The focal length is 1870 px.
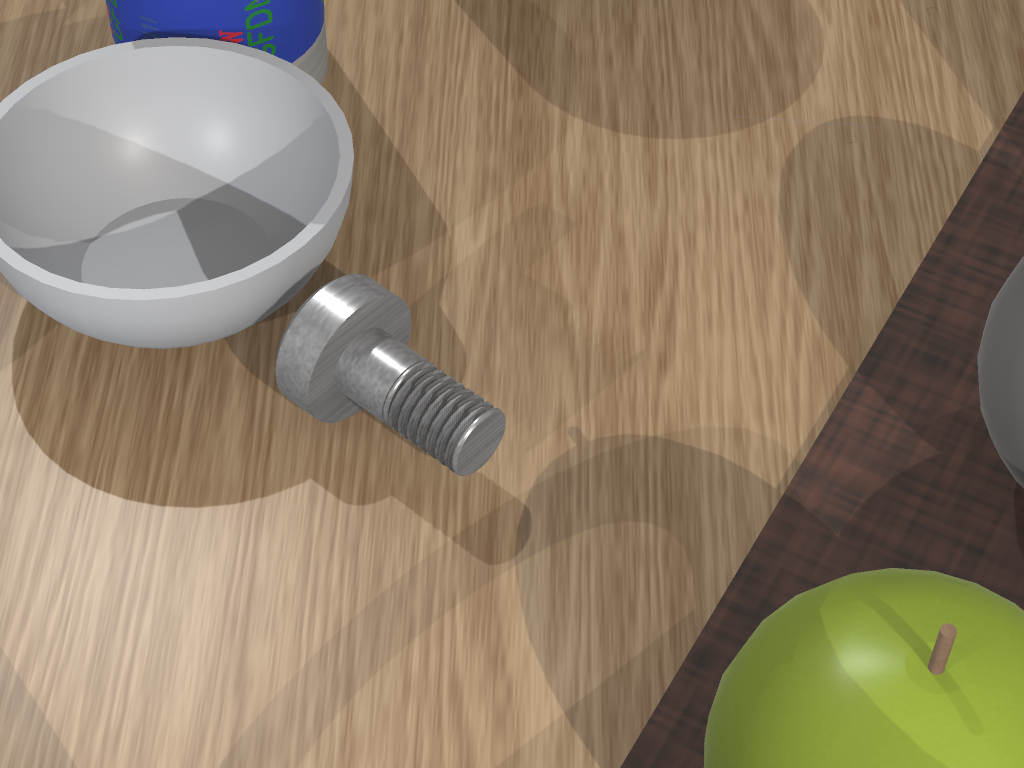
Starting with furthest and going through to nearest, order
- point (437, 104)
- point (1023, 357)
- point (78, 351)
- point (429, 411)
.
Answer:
point (437, 104) > point (78, 351) > point (429, 411) > point (1023, 357)

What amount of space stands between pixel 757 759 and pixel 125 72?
224 millimetres

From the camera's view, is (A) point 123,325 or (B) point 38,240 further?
(B) point 38,240

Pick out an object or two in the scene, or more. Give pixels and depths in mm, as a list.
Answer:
- bowl [169,189]: 434 mm

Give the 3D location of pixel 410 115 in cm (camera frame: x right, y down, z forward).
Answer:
(-2.5, -6.6, 46.0)

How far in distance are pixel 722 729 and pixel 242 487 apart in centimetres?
12.7

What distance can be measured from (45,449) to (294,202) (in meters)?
0.080

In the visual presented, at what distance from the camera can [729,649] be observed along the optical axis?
0.357m

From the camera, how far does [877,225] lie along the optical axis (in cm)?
43.7

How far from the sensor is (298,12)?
0.442 metres

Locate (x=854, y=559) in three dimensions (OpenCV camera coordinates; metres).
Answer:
(0.068, 0.035, 0.372)

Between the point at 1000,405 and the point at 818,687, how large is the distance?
0.298ft

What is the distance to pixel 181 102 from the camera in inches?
16.94

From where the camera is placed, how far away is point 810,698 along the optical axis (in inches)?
11.27

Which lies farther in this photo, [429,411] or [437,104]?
[437,104]

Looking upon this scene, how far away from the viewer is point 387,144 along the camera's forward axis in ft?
1.487

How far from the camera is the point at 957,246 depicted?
16.93 inches

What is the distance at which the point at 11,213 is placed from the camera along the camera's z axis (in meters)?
0.408
